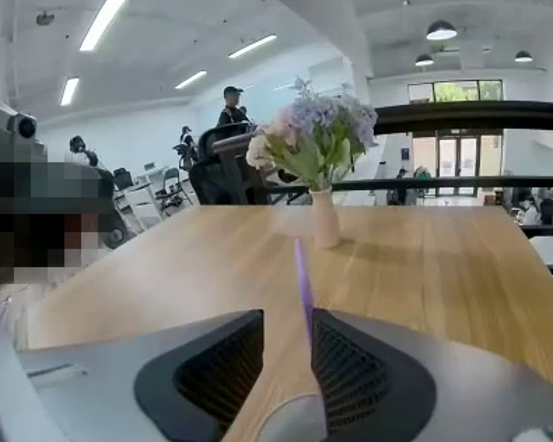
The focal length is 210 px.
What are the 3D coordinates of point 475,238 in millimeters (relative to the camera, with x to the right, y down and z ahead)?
(404, 42, 328)

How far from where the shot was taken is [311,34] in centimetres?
400.4

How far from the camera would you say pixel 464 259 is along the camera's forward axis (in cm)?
29.8

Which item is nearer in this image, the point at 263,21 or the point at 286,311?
the point at 286,311

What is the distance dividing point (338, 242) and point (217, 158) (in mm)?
837

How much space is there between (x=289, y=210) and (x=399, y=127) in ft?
1.45

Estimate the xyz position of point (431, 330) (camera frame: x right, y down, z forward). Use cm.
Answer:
(20.0, 14.8, 22.0)

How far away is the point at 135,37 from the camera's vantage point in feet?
10.09

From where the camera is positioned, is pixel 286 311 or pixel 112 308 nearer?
pixel 286 311

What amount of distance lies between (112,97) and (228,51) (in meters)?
3.53

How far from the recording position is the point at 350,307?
29.9 centimetres

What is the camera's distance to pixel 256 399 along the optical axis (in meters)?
0.21

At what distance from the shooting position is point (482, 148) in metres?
5.14

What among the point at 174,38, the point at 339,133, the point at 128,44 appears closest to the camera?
the point at 339,133

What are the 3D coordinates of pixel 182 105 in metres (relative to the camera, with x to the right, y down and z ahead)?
(-3.287, -3.927, 6.419)

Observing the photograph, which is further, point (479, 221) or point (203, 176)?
point (203, 176)

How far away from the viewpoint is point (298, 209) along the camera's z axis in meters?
0.70

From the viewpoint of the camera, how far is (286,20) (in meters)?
3.82

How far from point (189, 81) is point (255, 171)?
6059 millimetres

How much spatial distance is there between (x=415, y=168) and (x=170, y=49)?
866.8 cm

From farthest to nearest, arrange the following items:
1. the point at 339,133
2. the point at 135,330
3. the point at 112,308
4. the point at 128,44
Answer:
the point at 128,44
the point at 112,308
the point at 135,330
the point at 339,133

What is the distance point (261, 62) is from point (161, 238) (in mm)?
5976

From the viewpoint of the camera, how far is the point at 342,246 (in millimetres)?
444
